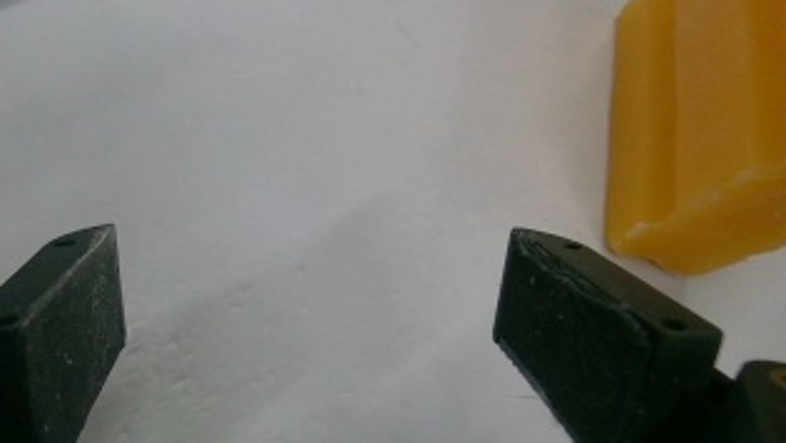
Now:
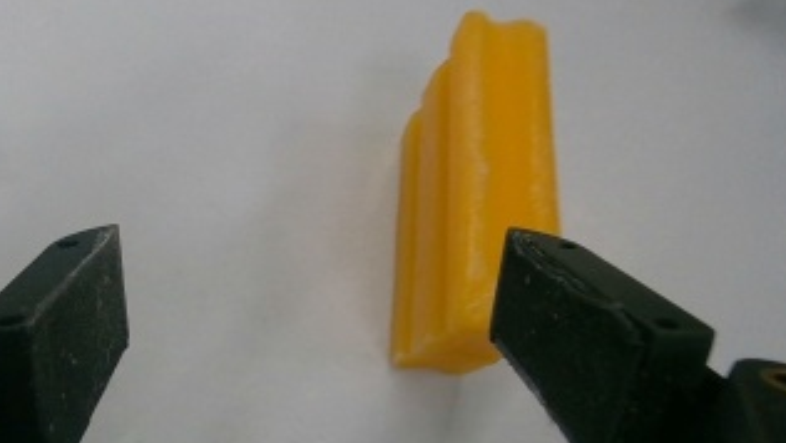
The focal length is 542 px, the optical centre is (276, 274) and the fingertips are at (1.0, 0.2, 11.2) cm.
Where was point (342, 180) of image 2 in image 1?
[548, 45]
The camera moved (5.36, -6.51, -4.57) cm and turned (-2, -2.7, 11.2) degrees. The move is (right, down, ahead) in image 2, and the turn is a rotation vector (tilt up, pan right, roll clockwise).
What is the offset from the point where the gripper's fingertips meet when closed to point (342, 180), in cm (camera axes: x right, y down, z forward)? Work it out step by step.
Same point in image 1: (548, 45)
Lens distortion: small
Corrected for the turn = (548, 45) rotated by (2, 2.7, -11.2) degrees = (532, -37)
Disparity in y = -37 - 180 = -217 px
Pixels from centre = -37 - 274 = -311 px
Depth = (focal length * move down - pixels from centre * move ahead) / disparity = (542 * (-6.51) - (-311) * (-4.57)) / (-217) = (-3528.42 - 1421.27) / (-217) = -4949.69 / (-217) = 22.8 cm
Right of the camera = (x - centre x) * depth / focal length = (342 - 276) * 22.8 / 542 = 2.8 cm
Down from the camera = (y - centre y) * depth / focal length = (180 - 274) * 22.8 / 542 = -4.0 cm
From the fingertips = (right, down, depth) - fingertips = (2.8, -4.0, 22.8) - (1.0, 0.2, 11.2) = (1.8, -4.2, 11.6) cm
Would the fingertips close on that exact spot? no
